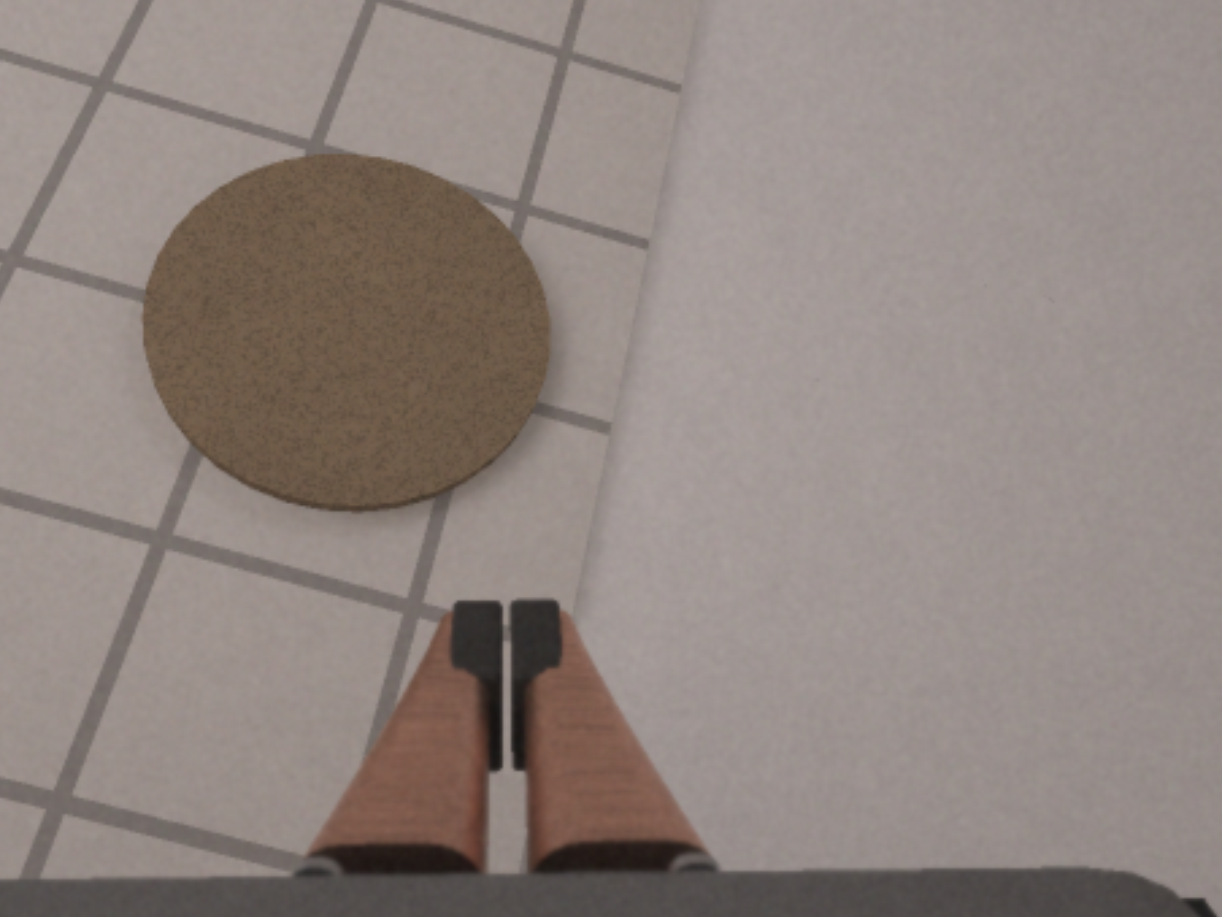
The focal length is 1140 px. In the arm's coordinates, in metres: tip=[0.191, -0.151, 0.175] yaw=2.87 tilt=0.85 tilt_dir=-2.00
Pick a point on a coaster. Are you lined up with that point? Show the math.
Coaster: pixel (347, 331)
Going straight down, the gripper lands at: (438, 748)
Error right in the image ≈ -0.022 m
Error up in the image ≈ 0.095 m
Image right, in the arm's axes = (cos(yaw), sin(yaw)) = (cos(2.87), sin(2.87)) = (-0.963, 0.268)
Image up, in the arm's axes = (-sin(yaw), cos(yaw)) = (-0.268, -0.963)
Move = error right × image right + error up × image up = -0.022 × (-0.963, 0.268) + 0.095 × (-0.268, -0.963) = (-0.004, -0.097) m
Goal = tip + move = (0.191, -0.151) + (-0.004, -0.097) = (0.187, -0.248) m
Distance to move = √((-0.004)² + (-0.097)²) = 0.097 m
Lined up (within 0.02 m)? 0.097 ≥ 0.02, so no
